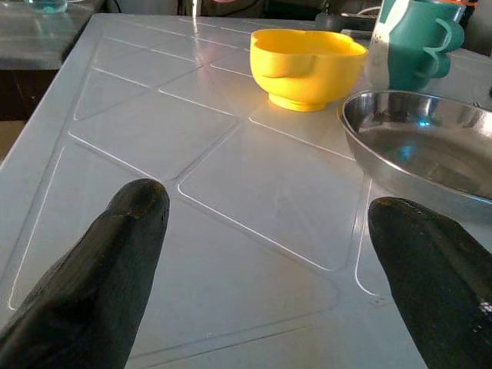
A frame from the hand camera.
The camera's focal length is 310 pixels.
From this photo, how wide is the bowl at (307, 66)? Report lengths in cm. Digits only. 9.5
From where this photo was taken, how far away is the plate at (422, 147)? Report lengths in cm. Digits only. 25.1
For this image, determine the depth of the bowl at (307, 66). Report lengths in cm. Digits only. 24.7
